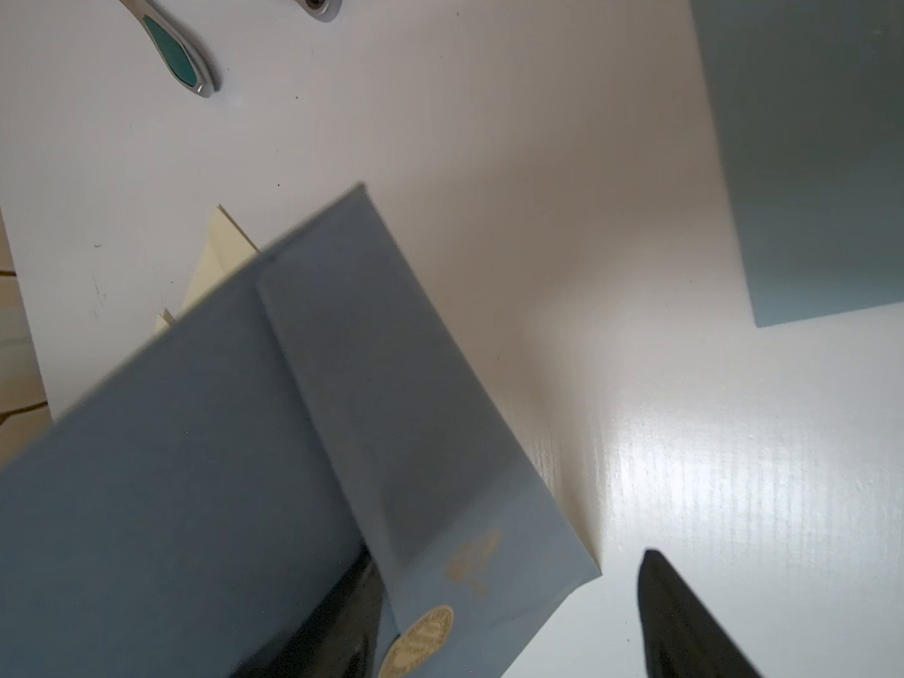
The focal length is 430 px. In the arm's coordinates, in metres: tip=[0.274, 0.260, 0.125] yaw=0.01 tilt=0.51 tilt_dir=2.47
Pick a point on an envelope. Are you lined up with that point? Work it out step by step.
Envelope: pixel (46, 605)
Spot straight below the gripper: (607, 415)
Error right in the image ≈ -0.045 m
Error up in the image ≈ 0.021 m (as if seen from straight overhead; perspective puts the point's pixel below the landing spot)
Image right, in the arm's axes = (cos(yaw), sin(yaw)) = (cos(0.01), sin(0.01)) = (1.000, 0.010)
Image up, in the arm's axes = (-sin(yaw), cos(yaw)) = (-0.010, 1.000)
Move = error right × image right + error up × image up = -0.045 × (1.000, 0.010) + 0.021 × (-0.010, 1.000) = (-0.045, 0.021) m
New position = tip + move = (0.274, 0.260) + (-0.045, 0.021) = (0.229, 0.281) m
Length of the move = √((-0.045)² + 0.021²) = 0.050 m
Lined up (within 0.02 m)? 0.050 ≥ 0.02, so no
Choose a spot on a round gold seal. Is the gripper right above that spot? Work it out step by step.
Round gold seal: pixel (424, 639)
Spot straight below the gripper: (607, 415)
Error right in the image ≈ -0.026 m
Error up in the image ≈ -0.027 m
Image right, in the arm's axes = (cos(yaw), sin(yaw)) = (cos(0.01), sin(0.01)) = (1.000, 0.010)
Image up, in the arm's axes = (-sin(yaw), cos(yaw)) = (-0.010, 1.000)
Move = error right × image right + error up × image up = -0.026 × (1.000, 0.010) + (-0.027) × (-0.010, 1.000) = (-0.026, -0.027) m
New position = tip + move = (0.274, 0.260) + (-0.026, -0.027) = (0.248, 0.233) m
Length of the move = √((-0.026)² + (-0.027)²) = 0.037 m
Lined up (within 0.02 m)? 0.037 ≥ 0.02, so no
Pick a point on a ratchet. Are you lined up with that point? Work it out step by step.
Ratchet: pixel (186, 56)
Spot straight below the gripper: (607, 415)
Error right in the image ≈ -0.272 m
Error up in the image ≈ 0.189 m
Image right, in the arm's axes = (cos(yaw), sin(yaw)) = (cos(0.01), sin(0.01)) = (1.000, 0.010)
Image up, in the arm's axes = (-sin(yaw), cos(yaw)) = (-0.010, 1.000)
Move = error right × image right + error up × image up = -0.272 × (1.000, 0.010) + 0.189 × (-0.010, 1.000) = (-0.274, 0.186) m
New position = tip + move = (0.274, 0.260) + (-0.274, 0.186) = (0.000, 0.446) m
Length of the move = √((-0.274)² + 0.186²) = 0.331 m
Lined up (within 0.02 m)? 0.331 ≥ 0.02, so no
